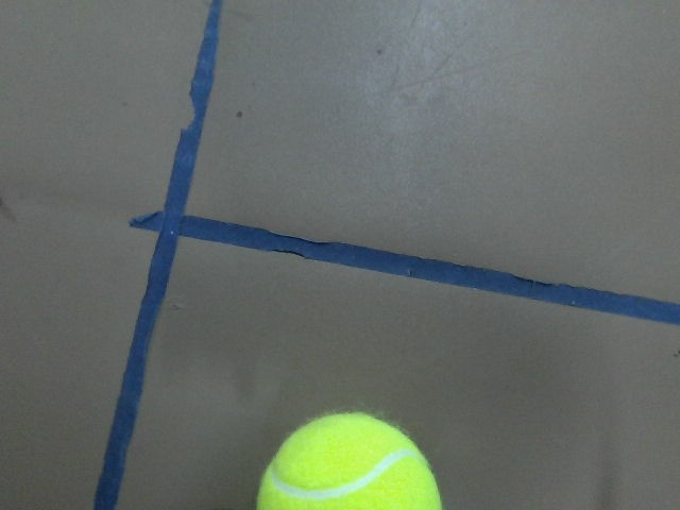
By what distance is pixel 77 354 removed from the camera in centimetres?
22.5

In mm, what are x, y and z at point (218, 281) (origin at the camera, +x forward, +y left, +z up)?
(229, 57, -13)

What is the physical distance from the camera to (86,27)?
0.241 meters

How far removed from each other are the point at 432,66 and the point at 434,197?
2.57 inches

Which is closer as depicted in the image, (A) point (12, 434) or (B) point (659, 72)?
(A) point (12, 434)

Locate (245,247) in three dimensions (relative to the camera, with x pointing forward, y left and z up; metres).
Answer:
(0.231, 0.045, 0.003)

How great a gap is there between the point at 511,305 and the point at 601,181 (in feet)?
0.247

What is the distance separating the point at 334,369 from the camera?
0.226 metres

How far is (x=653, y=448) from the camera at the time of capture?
0.225 metres

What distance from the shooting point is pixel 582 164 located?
238mm

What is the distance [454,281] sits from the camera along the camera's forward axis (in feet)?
0.758

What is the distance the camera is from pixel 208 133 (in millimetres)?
236

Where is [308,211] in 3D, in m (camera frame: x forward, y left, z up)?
(0.233, 0.016, 0.020)

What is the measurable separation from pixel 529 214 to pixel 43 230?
0.230m

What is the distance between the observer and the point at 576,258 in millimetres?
233

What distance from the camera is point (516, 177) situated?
236mm

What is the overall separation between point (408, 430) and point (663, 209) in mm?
162

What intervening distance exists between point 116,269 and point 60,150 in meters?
0.064

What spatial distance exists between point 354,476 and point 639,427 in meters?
0.146
